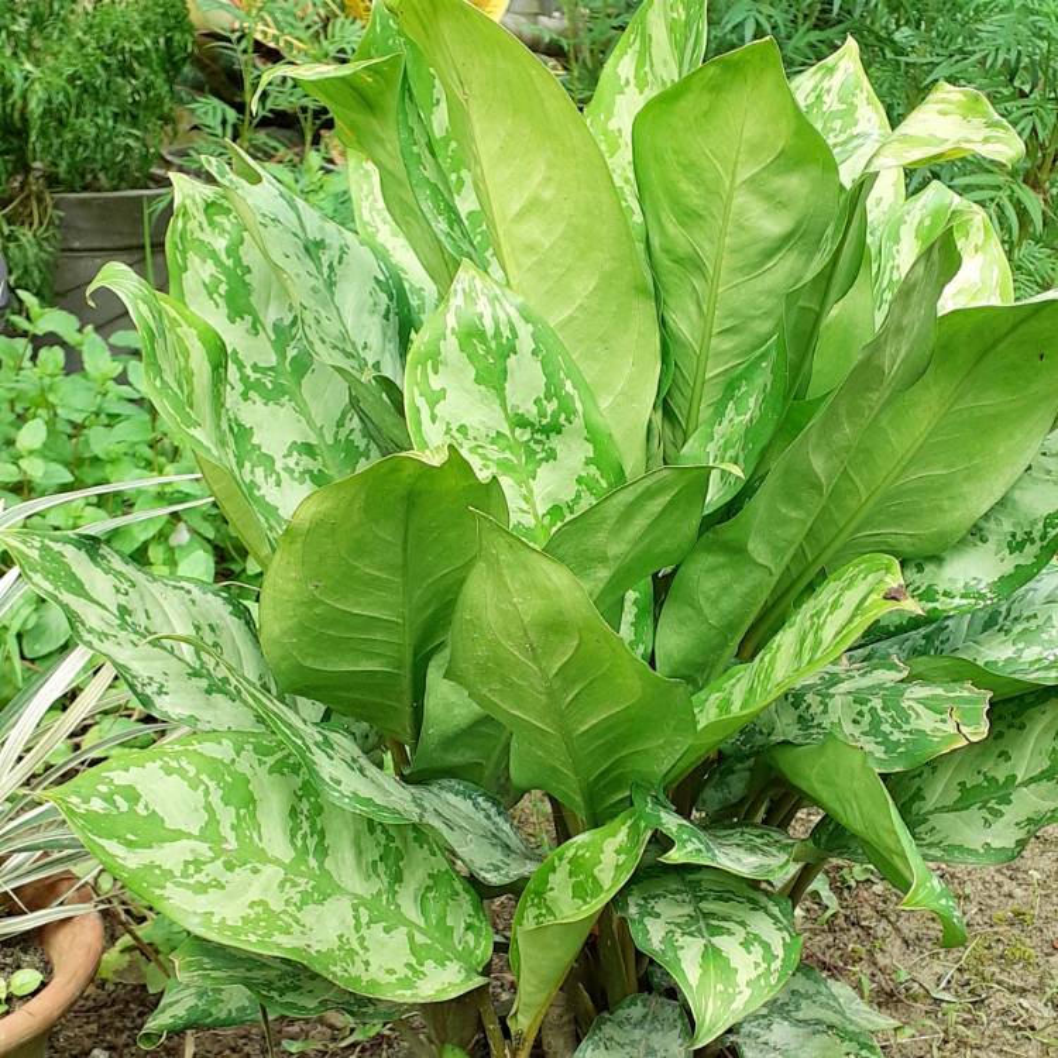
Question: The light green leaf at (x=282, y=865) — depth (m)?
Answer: 1.064 m

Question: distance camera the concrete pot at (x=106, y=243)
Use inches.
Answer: 117.5 in

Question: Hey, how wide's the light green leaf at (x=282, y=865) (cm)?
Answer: 9.2 cm

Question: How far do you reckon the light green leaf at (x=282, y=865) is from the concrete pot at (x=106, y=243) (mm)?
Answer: 2073 mm

